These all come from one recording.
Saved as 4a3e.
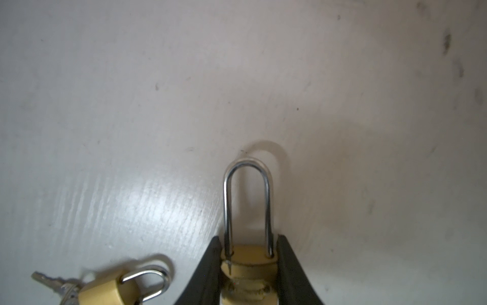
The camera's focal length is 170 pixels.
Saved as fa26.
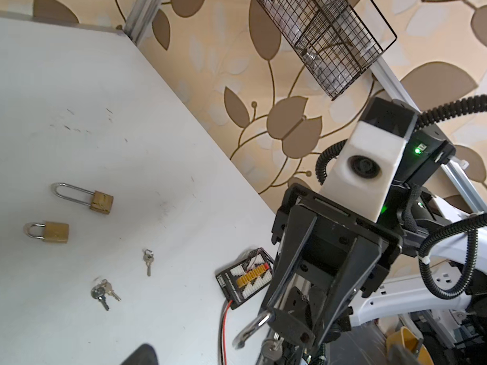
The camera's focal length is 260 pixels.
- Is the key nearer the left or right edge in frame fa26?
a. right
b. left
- b
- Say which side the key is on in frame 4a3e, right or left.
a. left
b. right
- a
